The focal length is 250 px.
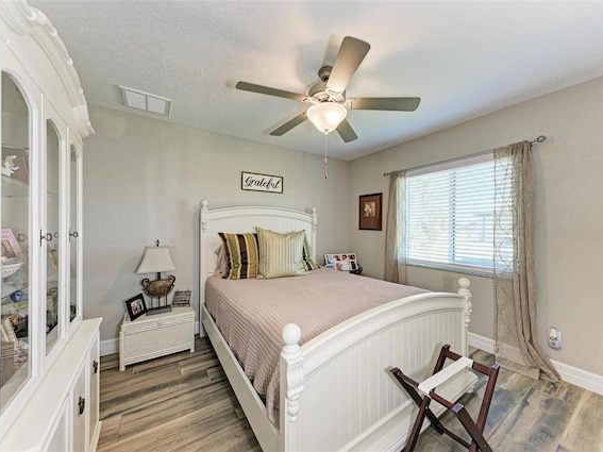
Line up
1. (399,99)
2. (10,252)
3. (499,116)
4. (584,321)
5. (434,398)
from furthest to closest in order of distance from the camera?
(499,116), (584,321), (399,99), (434,398), (10,252)

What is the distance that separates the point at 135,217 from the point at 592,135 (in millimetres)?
4098

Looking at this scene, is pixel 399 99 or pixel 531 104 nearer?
pixel 399 99

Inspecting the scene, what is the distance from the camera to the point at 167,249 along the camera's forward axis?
2576 mm

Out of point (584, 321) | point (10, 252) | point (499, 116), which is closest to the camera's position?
point (10, 252)

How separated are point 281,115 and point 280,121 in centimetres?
16

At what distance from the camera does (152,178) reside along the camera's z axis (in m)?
2.68

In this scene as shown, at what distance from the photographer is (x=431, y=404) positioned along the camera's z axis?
5.20 feet

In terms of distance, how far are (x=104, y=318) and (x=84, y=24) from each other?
2.39 metres

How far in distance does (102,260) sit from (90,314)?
20.7 inches

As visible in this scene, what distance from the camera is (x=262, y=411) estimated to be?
1.28 meters

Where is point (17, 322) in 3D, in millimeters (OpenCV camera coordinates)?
(-984, 337, 905)

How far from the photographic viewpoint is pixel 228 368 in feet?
6.02

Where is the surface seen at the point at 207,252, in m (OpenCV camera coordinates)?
(-1.06, 0.30, 2.88)

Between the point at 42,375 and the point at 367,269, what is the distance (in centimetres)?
353

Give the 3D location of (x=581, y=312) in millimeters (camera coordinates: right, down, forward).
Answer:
(2257, 693, 1885)

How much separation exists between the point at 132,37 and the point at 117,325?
2.50 metres

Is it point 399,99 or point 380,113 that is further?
point 380,113

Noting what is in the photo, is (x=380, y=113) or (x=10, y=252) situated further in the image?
(x=380, y=113)

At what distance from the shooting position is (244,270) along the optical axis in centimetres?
264

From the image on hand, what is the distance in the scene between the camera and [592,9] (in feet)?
4.01

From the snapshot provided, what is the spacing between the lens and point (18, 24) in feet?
2.55

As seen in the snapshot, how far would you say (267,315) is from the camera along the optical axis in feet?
5.12
